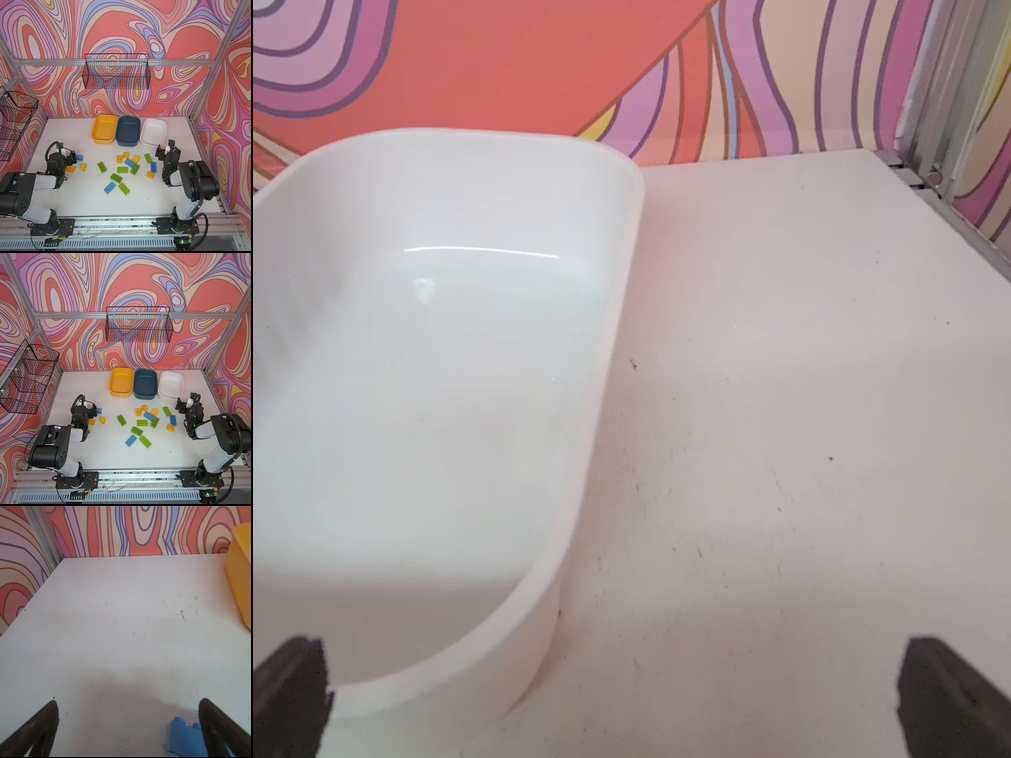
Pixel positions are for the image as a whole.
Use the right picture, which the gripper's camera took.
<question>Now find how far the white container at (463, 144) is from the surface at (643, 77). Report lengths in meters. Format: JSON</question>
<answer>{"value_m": 0.172}</answer>
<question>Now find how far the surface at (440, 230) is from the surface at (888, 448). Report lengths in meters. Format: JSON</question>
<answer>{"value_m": 0.236}</answer>
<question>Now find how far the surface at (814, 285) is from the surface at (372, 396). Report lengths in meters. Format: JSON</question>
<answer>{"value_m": 0.219}</answer>
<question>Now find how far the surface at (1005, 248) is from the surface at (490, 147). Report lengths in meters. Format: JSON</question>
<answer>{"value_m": 0.351}</answer>
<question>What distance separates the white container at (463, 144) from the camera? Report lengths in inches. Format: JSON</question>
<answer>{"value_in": 11.5}</answer>
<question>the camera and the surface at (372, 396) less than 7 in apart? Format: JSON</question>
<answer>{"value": false}</answer>
